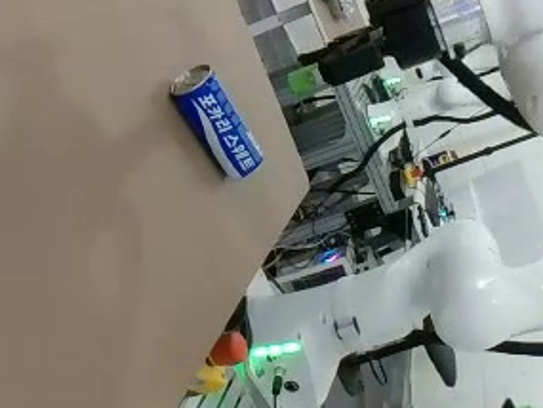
Query: Please give distance of point (x=237, y=122) from point (x=162, y=115).
A) 3.9 inches
B) 1.8 inches
C) 0.8 inches
Result: A)
Query: the depth at point (x=178, y=164)?
A) 28.1 inches
B) 9.3 inches
C) 5.4 inches
D) 16.2 inches
Result: A)
Query: Find the depth of point (x=162, y=115).
A) 28.2 inches
B) 11.0 inches
C) 17.6 inches
Result: A)
Query: Depth to point (x=534, y=65), please.
A) 26.5 inches
B) 16.3 inches
C) 43.1 inches
Result: A)
Query: Estimate how far from the lens point (x=157, y=98) is.
A) 18.8 inches
B) 41.5 inches
C) 28.0 inches
D) 12.7 inches
Result: C)
Query: For the log: distance between point (x=157, y=98) and point (x=178, y=164)?
A) 13.6 inches
B) 2.9 inches
C) 6.3 inches
Result: B)
Query: Guess how far point (x=237, y=122) is from the lens.
A) 3.8 inches
B) 15.3 inches
C) 7.6 inches
D) 30.7 inches
Result: D)
Query: what depth is point (x=164, y=174) at
A) 17.9 inches
B) 26.8 inches
C) 12.0 inches
D) 8.0 inches
Result: B)
